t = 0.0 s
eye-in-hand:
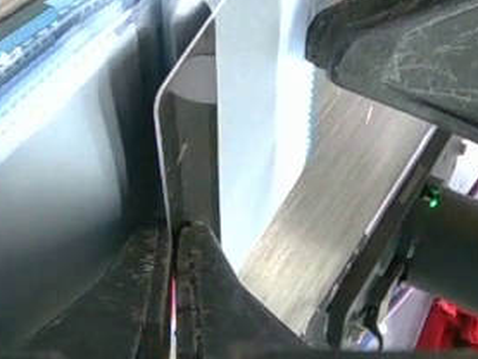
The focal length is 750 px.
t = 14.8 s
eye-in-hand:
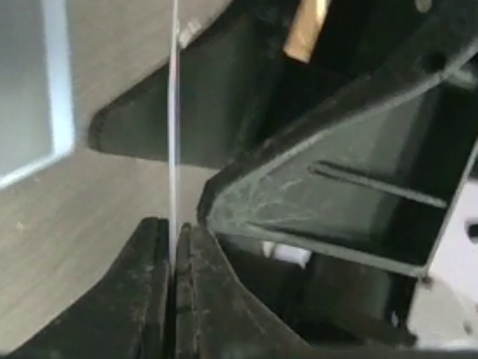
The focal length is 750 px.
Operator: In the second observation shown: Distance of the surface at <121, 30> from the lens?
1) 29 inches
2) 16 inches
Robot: 2
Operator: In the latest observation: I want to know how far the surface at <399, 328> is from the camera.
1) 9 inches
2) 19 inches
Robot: 2
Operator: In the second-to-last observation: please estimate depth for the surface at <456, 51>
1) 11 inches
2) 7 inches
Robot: 2
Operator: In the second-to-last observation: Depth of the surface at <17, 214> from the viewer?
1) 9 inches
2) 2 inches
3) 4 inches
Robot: 3
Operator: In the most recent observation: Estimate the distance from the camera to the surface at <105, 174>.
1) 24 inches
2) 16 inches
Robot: 2
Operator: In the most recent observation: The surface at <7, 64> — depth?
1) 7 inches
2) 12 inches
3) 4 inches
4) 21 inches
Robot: 2
